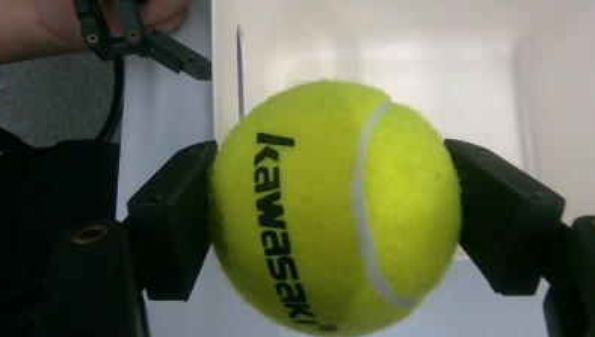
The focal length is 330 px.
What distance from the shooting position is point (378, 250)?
70 millimetres

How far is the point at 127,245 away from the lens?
0.067 metres

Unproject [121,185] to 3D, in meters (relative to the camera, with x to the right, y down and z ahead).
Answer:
(-0.151, 0.014, 0.285)

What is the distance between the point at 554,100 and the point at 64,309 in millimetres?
341

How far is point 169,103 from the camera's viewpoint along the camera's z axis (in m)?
0.297

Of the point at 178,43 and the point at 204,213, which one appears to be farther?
the point at 178,43

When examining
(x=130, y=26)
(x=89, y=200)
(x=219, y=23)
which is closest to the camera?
(x=219, y=23)

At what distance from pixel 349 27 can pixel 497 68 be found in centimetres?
13.8

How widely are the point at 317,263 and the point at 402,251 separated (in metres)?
0.019

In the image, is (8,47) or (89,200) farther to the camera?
(89,200)

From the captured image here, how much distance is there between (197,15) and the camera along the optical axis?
311 mm

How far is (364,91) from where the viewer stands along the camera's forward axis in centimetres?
8.2

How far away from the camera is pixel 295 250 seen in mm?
72

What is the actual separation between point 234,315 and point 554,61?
337mm

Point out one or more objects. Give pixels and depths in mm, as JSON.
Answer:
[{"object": "yellow tennis ball", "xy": [337, 207], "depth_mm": 70}]

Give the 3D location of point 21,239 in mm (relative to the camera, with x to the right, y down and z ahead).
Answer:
(-302, 78, 366)

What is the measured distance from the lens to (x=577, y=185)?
0.812 feet

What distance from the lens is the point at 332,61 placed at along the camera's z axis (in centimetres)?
29.1
